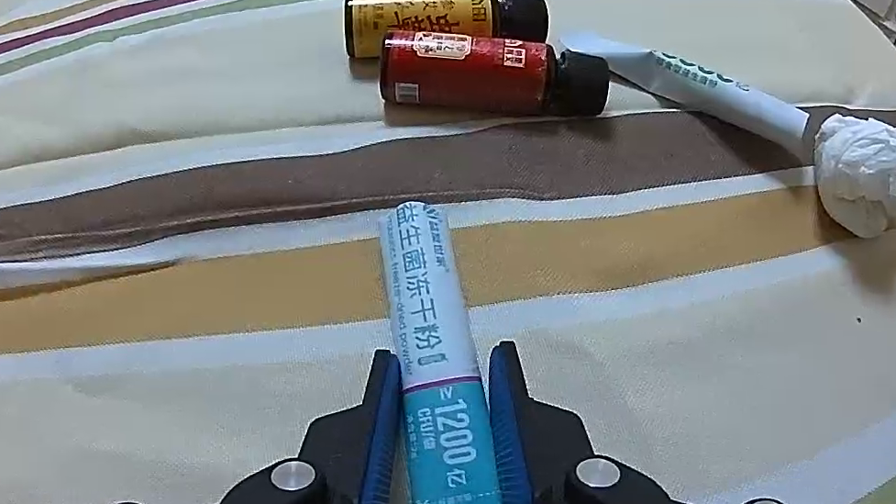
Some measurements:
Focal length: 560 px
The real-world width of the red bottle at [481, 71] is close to 1.0 in.
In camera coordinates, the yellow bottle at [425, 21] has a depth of 7.2 in.
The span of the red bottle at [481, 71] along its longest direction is 2.8 in.
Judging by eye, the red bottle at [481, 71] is 6.5 in from the camera.
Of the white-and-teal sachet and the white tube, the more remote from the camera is the white tube.
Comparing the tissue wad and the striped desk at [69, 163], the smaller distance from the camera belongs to the tissue wad.
